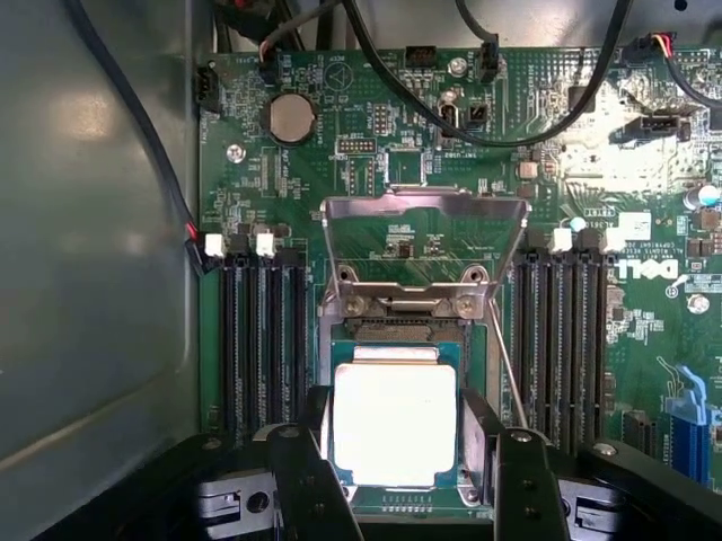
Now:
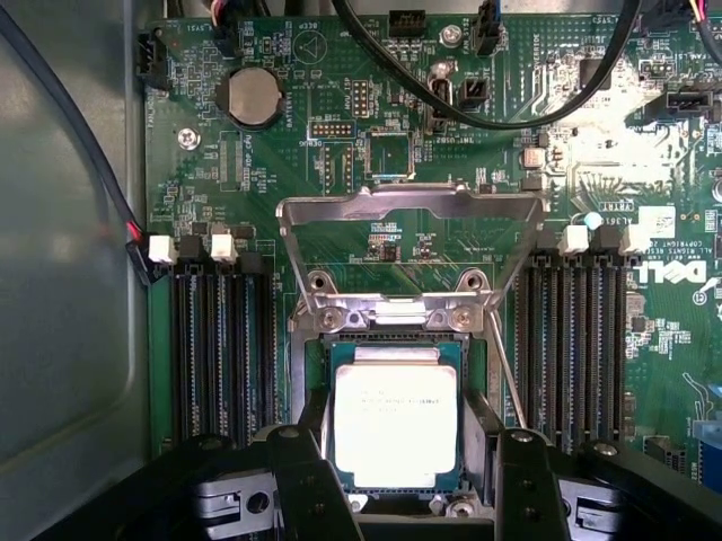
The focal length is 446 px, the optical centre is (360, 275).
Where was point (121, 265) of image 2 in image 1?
[180, 259]
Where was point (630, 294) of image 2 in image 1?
[610, 288]
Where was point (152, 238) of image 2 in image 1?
[208, 236]
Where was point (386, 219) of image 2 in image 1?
[403, 218]
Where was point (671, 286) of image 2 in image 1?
[647, 282]
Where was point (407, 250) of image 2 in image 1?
[419, 248]
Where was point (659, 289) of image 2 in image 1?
[636, 283]
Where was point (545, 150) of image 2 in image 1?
[538, 164]
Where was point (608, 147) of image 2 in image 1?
[592, 161]
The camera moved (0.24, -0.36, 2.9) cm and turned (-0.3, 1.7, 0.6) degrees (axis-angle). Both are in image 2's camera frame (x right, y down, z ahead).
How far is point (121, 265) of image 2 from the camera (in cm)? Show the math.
Same point in image 1: (180, 259)
Lens distortion: small
Corrected for the turn = (180, 259) rotated by (0.3, -1.7, -0.6) degrees = (164, 258)
Disparity in x = 164 - 121 = 43 px
Pixels from centre = 164 - 360 = -196 px
Depth = (focal length * move right - pixels from centre * move ahead) / disparity = (446 * 0.24 - (-196) * 2.9) / 43 = (107.04 - (-568.4)) / 43 = 675.44 / 43 = 15.7 cm
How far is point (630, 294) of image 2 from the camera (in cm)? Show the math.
Same point in image 1: (610, 288)
Lens distortion: small
Corrected for the turn = (610, 288) rotated by (0.3, -1.7, -0.6) degrees = (593, 283)
Disparity in x = 593 - 630 = -37 px
Pixels from centre = 593 - 360 = 233 px
Depth = (focal length * move right - pixels from centre * move ahead) / disparity = (446 * 0.24 - 233 * 2.9) / (-37) = (107.04 - 675.7) / (-37) = -568.66 / (-37) = 15.4 cm
